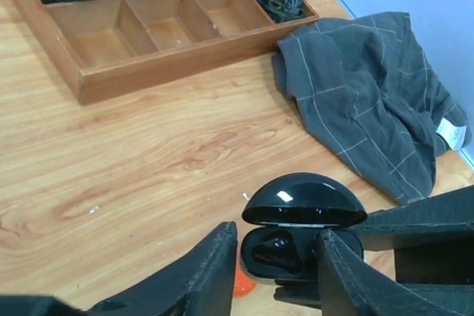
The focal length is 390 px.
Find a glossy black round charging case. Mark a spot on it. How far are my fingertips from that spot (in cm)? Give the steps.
Where the fingertips would meet: at (275, 236), depth ≈ 14.9 cm
Glossy black round charging case: at (298, 204), depth ≈ 14.4 cm
Ahead = object depth - fingertip depth = 14.4 - 14.9 = -0.5 cm
Right of the fingertips ≈ 0.9 cm
Down from the fingertips ≈ -1.2 cm
Distance = √(ahead² + right² + down²) = √((-0.5)² + 0.9² + (-1.2)²) = 1.6 cm
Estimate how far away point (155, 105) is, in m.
0.435
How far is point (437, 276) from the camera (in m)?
0.191
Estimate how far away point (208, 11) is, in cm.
53.3
